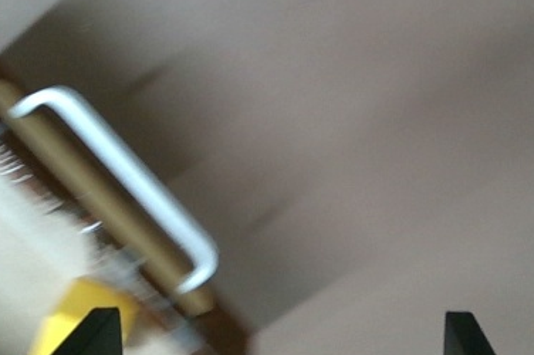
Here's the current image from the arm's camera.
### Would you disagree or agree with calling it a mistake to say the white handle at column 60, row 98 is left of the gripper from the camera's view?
disagree

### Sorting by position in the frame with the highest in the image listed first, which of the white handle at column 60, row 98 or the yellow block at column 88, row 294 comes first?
the white handle

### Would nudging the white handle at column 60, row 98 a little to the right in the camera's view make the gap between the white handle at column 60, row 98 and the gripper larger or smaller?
smaller

